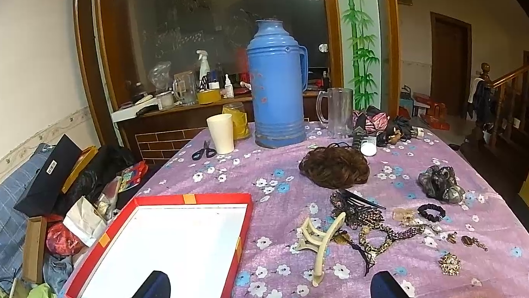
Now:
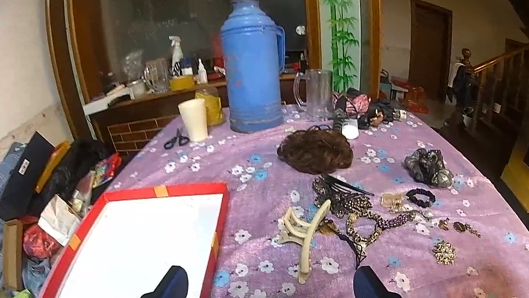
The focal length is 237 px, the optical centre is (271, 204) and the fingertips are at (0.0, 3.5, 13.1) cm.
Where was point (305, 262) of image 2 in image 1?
[319, 267]
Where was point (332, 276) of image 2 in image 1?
[343, 281]
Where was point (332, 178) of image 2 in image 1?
[348, 192]
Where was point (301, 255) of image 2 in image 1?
[316, 261]
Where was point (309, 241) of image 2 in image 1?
[324, 248]
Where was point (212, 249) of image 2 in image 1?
[235, 253]
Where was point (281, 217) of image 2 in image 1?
[299, 227]
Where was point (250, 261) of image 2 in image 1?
[269, 265]
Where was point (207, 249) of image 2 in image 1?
[230, 253]
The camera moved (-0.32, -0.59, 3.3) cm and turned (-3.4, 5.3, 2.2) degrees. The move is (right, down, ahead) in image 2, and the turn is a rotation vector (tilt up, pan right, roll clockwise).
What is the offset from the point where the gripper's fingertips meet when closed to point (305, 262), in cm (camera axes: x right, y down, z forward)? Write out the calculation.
Match in image 1: (319, 267)
Lens distortion: too large to triangulate
Depth ≈ 26.5 cm
Right of the camera ≈ 3.9 cm
Down from the camera ≈ 6.7 cm
From the fingertips = (right, down, depth) − fingertips = (3.9, 6.7, 26.5) − (0.0, 3.5, 13.1) = (3.9, 3.2, 13.4) cm
Between the fingers? no
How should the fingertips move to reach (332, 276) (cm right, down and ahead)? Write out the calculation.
Match in image 1: (343, 281)
Lens distortion: too large to triangulate
Depth ≈ 26.4 cm
Right of the camera ≈ 7.2 cm
Down from the camera ≈ 8.5 cm
From the fingertips = (right, down, depth) − fingertips = (7.2, 8.5, 26.4) − (0.0, 3.5, 13.1) = (7.2, 5.0, 13.3) cm
Between the fingers? no
